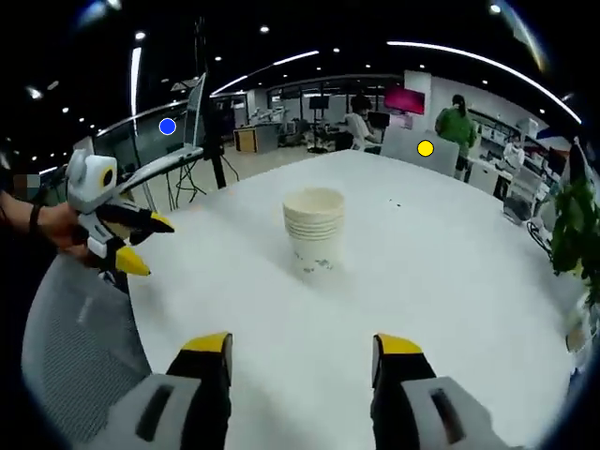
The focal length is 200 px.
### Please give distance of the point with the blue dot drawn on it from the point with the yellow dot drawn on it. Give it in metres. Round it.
~5.80 m.

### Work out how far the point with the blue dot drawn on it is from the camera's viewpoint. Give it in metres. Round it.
~3.74 m.

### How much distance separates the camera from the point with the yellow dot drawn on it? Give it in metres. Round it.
~0.80 m.

